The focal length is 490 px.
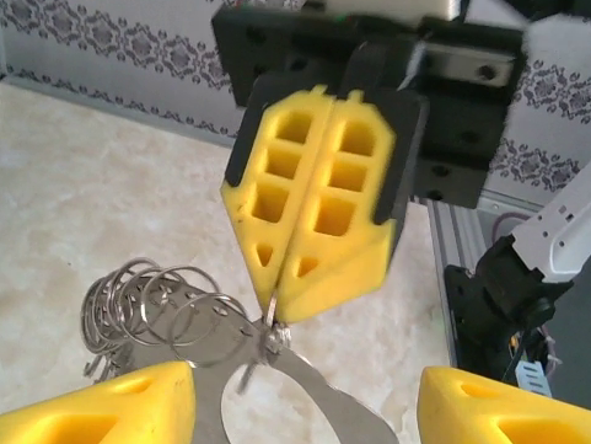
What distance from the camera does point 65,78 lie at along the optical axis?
0.784 m

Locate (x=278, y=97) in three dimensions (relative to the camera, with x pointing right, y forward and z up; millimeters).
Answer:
(-5, 145, 37)

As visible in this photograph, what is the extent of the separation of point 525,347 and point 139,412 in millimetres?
639

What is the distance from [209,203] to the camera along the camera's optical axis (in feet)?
2.098

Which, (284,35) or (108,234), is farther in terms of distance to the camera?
(108,234)

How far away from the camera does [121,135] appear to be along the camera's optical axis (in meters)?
0.686

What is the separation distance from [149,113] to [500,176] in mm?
603

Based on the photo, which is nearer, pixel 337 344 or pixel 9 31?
pixel 337 344

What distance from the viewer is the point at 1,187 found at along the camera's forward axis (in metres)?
0.566

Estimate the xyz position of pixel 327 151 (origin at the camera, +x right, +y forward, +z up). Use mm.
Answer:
(9, 137, 20)

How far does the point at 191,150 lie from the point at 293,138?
58.3cm

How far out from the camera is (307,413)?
0.475 meters

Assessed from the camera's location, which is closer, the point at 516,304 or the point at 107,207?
the point at 516,304

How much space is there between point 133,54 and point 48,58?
0.143 meters

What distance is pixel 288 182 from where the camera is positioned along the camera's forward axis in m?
0.137

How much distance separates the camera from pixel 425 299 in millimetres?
623

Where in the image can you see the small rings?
(146, 288)

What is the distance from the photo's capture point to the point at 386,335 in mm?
567
